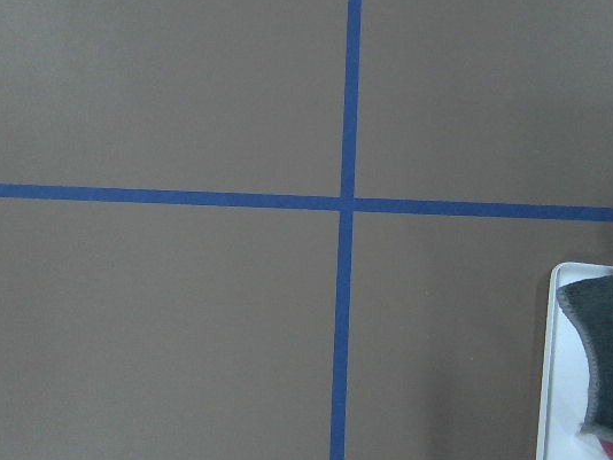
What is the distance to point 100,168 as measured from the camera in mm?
394

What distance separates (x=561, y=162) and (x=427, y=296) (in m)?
0.14

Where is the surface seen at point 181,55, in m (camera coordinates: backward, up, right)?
(-0.400, 0.130, -0.093)

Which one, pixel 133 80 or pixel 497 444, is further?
pixel 133 80

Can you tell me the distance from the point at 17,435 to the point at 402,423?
10.72 inches

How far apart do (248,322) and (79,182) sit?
6.35 inches

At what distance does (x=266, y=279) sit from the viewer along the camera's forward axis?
38.2cm

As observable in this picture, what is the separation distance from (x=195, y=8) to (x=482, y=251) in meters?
0.28

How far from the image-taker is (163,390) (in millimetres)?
377

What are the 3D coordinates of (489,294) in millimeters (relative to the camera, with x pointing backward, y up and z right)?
(-376, -45, 129)

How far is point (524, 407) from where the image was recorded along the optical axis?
36.8cm

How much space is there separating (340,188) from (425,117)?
0.08m

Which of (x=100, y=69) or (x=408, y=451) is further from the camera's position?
(x=100, y=69)

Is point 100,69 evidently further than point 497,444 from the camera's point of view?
Yes

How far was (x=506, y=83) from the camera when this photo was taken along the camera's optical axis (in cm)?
39.0

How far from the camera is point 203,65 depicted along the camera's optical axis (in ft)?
1.31

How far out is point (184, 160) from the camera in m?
0.39

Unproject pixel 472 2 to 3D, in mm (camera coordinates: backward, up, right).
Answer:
(-396, 168, 123)

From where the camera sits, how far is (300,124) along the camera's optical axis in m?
0.39

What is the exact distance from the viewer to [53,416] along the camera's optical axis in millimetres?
378

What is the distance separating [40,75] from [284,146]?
0.19 m
